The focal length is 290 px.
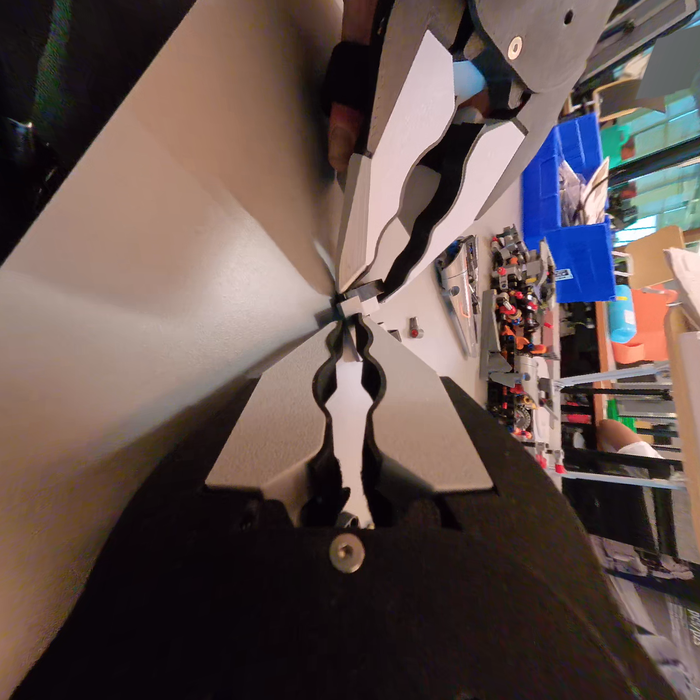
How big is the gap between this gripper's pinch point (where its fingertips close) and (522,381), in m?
0.211

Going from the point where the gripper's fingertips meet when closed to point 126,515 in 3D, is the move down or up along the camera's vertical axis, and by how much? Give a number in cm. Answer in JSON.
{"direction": "down", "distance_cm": 4.8}

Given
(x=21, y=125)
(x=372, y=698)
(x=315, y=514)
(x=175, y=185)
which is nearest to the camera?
(x=372, y=698)

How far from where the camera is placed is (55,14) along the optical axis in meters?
0.084

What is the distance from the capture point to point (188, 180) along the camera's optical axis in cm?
10.9

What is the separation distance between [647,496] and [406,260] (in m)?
1.133

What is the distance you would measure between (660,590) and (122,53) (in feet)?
2.112

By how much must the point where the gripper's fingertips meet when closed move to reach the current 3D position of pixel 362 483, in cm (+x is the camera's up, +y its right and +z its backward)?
(-9.0, 0.7, -1.4)

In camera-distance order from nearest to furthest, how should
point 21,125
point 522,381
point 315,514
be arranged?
1. point 21,125
2. point 315,514
3. point 522,381

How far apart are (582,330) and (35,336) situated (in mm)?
2169

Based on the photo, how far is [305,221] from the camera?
149mm

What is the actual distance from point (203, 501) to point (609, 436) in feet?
4.935

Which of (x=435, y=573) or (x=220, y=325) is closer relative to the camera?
(x=435, y=573)

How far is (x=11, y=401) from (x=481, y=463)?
0.117 m

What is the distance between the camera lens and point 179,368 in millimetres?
102

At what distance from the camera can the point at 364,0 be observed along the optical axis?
0.388ft

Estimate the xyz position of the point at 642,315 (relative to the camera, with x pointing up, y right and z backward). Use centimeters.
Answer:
(21.3, 180.8, -181.3)

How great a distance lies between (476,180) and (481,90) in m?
0.038

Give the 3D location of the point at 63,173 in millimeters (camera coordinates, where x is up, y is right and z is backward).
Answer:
(51, -84, -86)

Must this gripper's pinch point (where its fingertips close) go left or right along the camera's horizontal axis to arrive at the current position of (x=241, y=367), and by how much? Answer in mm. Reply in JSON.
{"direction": "left", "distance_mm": 45}

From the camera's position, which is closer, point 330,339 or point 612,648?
point 612,648

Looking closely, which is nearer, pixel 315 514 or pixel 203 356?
pixel 203 356

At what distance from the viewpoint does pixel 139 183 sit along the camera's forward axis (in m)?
0.097

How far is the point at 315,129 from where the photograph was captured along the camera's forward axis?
15.9 cm

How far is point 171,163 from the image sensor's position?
10.5 cm

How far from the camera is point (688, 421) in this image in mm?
315

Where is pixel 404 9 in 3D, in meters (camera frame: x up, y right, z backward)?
(0.107, 0.017, -0.092)
